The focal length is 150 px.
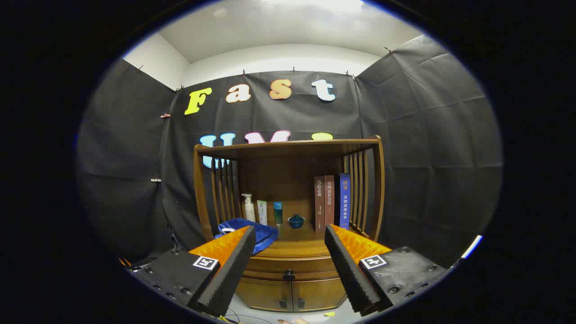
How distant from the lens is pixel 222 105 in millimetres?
1116

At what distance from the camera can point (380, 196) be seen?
36.1cm

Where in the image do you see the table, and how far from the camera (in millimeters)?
(297,248), 422 millimeters

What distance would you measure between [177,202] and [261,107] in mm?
1264

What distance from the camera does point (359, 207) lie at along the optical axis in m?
0.51

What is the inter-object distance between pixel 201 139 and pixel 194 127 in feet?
0.57

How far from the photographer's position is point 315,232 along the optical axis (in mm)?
543

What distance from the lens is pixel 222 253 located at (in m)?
0.08

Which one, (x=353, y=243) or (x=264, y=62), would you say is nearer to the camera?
(x=353, y=243)

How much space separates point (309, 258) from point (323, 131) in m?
1.02

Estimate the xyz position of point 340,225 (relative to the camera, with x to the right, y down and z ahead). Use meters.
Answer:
(0.197, 0.263, 0.527)

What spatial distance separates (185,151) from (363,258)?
4.662ft

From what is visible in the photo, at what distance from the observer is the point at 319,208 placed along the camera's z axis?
0.55 m

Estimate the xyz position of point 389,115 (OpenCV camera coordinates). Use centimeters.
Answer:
(75.8, -46.4, 87.6)

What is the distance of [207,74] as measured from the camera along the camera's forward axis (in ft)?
3.84

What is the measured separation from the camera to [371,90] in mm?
1040

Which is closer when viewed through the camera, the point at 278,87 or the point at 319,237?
the point at 319,237

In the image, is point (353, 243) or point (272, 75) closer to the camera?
point (353, 243)
